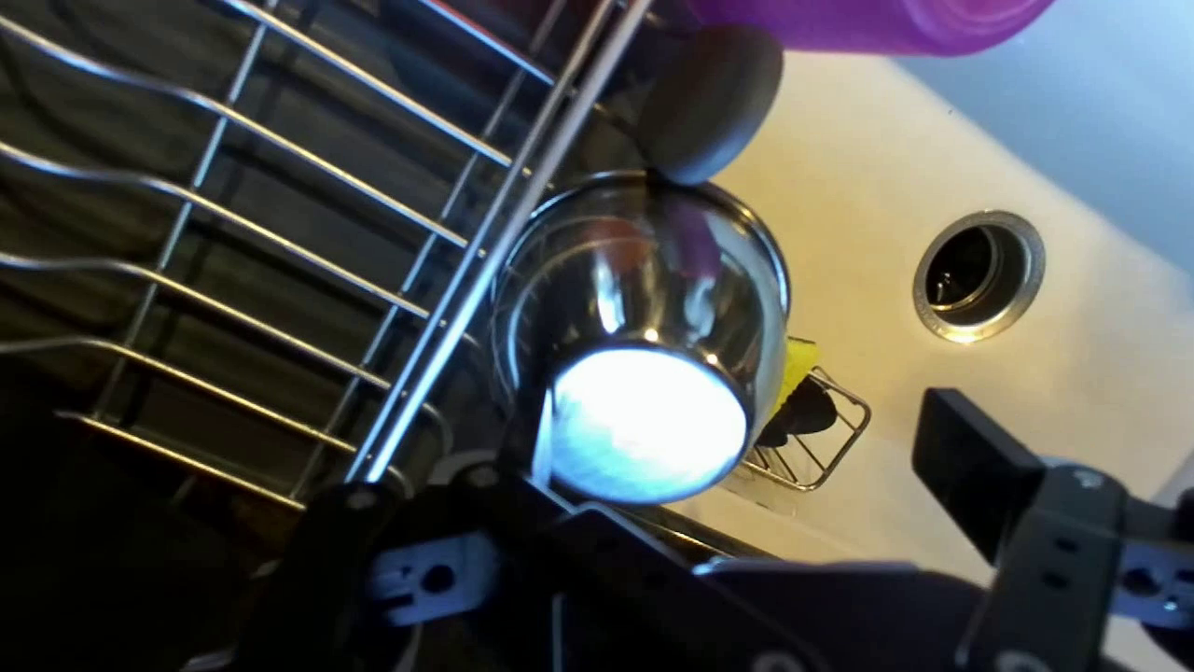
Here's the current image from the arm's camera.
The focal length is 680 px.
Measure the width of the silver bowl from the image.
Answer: ~77 mm
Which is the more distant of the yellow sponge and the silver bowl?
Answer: the yellow sponge
